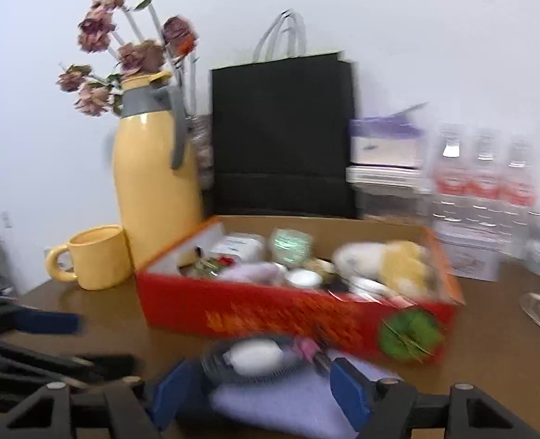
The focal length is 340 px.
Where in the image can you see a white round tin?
[255,352]

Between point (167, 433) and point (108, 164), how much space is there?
0.831m

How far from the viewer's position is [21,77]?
983 mm

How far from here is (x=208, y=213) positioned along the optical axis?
0.644 meters

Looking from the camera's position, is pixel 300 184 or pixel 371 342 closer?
pixel 371 342

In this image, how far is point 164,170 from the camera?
48.4 cm

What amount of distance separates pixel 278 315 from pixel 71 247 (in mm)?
348

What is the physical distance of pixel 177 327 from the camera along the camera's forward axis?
34.9cm

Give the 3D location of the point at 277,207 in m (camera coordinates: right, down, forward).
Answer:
(0.013, -0.020, 0.580)

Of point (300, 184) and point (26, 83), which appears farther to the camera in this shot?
point (26, 83)

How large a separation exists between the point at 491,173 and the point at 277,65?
382 mm

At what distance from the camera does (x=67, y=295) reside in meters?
0.452

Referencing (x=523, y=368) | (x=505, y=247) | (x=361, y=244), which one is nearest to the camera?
(x=523, y=368)

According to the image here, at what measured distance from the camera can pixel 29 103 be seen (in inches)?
39.31

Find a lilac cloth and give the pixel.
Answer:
(288,408)

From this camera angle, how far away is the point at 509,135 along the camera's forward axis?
1.534 feet

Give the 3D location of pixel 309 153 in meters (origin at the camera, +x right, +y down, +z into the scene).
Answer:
(0.061, -0.104, 0.532)

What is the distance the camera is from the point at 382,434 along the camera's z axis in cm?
5.9

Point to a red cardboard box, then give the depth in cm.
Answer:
(260, 310), 30.6 cm

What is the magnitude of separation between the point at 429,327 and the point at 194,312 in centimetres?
22.5
